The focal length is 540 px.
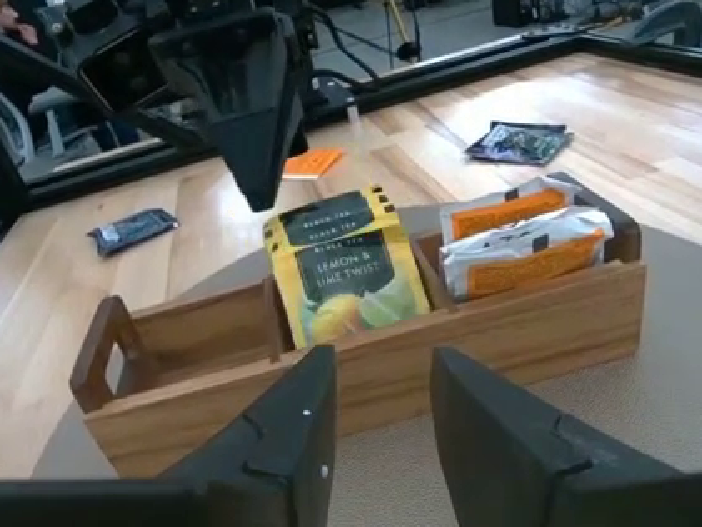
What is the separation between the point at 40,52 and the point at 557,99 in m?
0.55

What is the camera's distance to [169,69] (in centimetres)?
24.7

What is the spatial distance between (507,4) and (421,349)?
5001 mm

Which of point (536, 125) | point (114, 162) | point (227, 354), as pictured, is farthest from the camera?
point (114, 162)

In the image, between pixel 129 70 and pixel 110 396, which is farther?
pixel 129 70

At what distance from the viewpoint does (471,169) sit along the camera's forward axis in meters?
0.47

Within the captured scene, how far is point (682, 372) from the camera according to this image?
236 millimetres

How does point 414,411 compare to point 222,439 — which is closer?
point 222,439

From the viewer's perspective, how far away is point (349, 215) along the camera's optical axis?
274 mm

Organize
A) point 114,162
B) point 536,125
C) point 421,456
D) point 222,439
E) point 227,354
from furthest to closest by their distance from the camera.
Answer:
point 114,162
point 536,125
point 227,354
point 421,456
point 222,439

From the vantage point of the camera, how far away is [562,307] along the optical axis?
0.750 feet

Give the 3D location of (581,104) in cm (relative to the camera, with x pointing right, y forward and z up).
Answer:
(22.9, 54.5, 15.8)

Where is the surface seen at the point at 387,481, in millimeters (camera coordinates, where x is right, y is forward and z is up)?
(15, 220, -89)

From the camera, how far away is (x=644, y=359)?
24.7 centimetres

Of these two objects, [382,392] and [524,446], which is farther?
[382,392]

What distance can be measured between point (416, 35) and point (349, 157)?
0.88m

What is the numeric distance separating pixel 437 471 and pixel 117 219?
1.460 feet

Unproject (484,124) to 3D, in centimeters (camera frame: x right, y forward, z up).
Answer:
(13.5, 55.4, 14.1)

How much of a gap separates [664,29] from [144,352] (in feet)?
2.12

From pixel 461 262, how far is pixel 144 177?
528 mm

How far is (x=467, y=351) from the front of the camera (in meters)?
0.23

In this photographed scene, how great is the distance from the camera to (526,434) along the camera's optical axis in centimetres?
6.9

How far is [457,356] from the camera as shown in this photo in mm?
100
